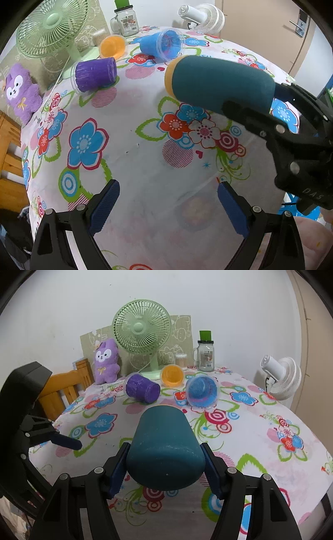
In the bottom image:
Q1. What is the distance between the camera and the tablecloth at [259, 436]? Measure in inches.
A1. About 7.2 in

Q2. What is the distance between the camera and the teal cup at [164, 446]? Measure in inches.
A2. About 3.2 in

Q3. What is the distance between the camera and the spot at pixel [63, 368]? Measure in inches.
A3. About 22.8 in

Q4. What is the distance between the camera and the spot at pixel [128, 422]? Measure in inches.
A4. About 10.7 in

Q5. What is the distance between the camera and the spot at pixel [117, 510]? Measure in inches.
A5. About 4.4 in

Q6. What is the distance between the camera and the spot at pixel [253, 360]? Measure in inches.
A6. About 25.1 in

